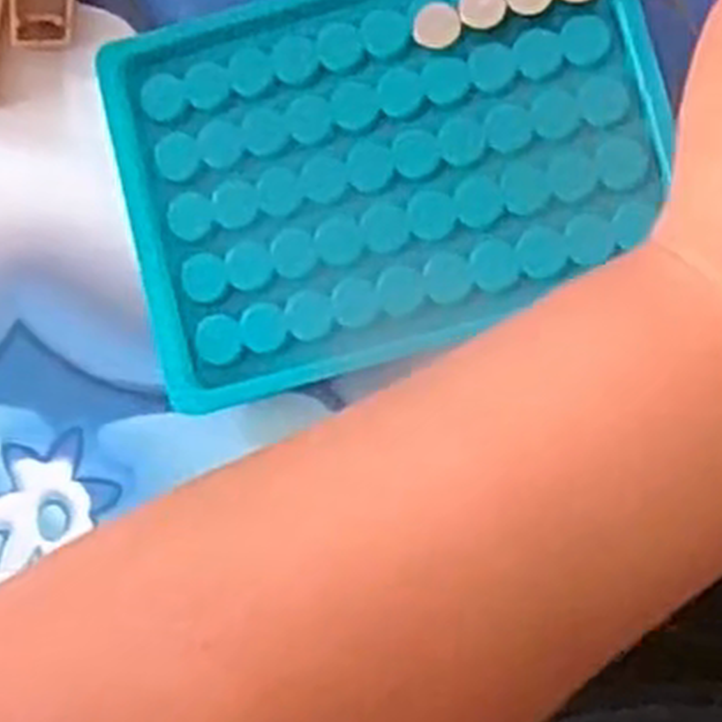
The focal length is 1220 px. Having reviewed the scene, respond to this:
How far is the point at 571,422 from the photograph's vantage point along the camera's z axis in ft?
0.63

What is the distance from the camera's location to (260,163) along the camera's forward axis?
0.30 m

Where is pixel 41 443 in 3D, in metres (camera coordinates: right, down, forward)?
(-0.080, 0.021, 0.311)

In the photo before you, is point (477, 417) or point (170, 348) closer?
point (477, 417)

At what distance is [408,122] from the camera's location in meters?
0.29

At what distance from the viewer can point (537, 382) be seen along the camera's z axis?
0.20 meters

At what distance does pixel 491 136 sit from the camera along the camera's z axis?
0.29 meters

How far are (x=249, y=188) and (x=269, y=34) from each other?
3.9 centimetres

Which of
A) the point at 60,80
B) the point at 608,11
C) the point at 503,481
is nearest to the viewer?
the point at 503,481

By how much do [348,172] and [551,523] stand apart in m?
0.13

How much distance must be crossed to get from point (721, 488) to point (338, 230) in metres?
0.13

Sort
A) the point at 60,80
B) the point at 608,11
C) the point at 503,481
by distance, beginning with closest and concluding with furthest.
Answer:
the point at 503,481 < the point at 608,11 < the point at 60,80

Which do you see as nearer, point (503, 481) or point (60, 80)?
point (503, 481)

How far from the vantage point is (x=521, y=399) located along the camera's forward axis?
7.74 inches

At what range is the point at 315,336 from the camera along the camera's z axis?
29.4 cm

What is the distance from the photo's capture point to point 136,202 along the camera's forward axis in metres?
0.30

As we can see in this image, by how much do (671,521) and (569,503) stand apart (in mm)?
17

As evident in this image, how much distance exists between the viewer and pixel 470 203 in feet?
0.94

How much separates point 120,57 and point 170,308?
0.06 metres

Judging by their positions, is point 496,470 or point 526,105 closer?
point 496,470

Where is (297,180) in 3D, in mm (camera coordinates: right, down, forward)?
(-15, -44, 296)

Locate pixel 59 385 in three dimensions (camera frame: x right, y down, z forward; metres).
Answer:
(-0.076, 0.006, 0.311)
